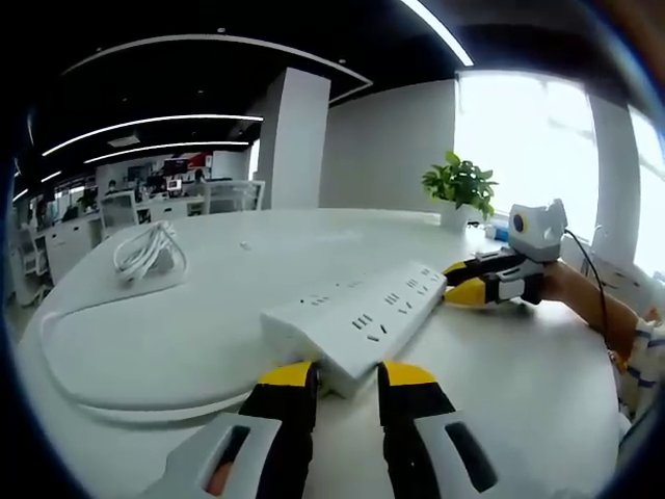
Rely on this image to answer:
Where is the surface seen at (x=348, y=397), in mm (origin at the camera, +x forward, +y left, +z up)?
(112, -4, -81)

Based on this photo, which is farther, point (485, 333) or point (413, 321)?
point (485, 333)

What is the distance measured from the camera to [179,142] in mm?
3746

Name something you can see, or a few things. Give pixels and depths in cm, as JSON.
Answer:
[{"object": "power strip", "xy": [358, 317], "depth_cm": 13.8}, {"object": "desk", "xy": [187, 344], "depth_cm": 12.6}]

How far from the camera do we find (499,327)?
0.19m

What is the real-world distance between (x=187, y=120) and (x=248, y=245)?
5.30m

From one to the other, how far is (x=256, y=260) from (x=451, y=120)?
2682 mm

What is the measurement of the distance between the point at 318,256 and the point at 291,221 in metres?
0.32

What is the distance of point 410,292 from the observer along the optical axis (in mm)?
187

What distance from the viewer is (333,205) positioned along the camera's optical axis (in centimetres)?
371.8

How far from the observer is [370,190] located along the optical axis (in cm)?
305.4

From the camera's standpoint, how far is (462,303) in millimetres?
216

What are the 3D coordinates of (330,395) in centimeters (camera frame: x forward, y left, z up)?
(11.5, 0.7, -8.1)

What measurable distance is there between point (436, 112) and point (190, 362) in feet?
9.66

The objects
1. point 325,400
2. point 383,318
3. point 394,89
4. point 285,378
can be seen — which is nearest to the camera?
point 285,378

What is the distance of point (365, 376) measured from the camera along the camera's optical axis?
10.8 cm

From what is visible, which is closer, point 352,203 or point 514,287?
point 514,287

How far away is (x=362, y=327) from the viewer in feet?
0.43
